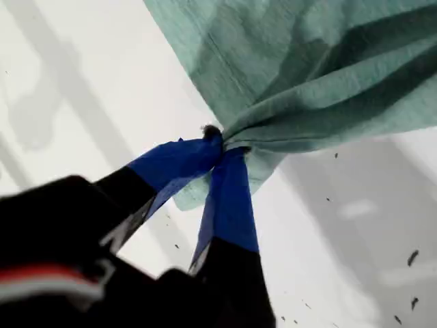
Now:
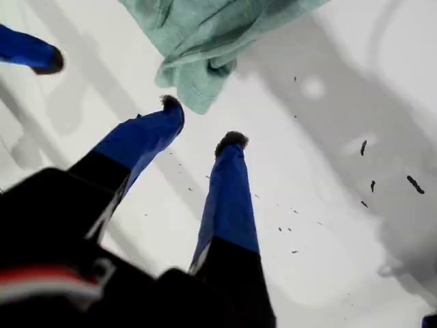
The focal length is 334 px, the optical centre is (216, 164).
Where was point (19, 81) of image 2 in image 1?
out of view
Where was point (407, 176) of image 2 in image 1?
out of view
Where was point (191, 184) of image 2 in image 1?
[179, 241]
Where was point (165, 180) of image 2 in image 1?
[146, 230]
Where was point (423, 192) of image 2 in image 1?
out of view
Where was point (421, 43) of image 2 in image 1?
out of view
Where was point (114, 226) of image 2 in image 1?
hidden
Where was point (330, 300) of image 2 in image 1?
out of view
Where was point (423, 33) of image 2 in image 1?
out of view
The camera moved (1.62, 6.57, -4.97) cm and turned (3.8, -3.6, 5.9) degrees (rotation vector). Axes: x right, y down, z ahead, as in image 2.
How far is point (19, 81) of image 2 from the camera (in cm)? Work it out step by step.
Same point in image 1: out of view, so can't triangulate
Depth ≈ 36.8 cm
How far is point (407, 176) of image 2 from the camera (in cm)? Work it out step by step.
Same point in image 1: out of view, so can't triangulate
Depth ≈ 21.9 cm
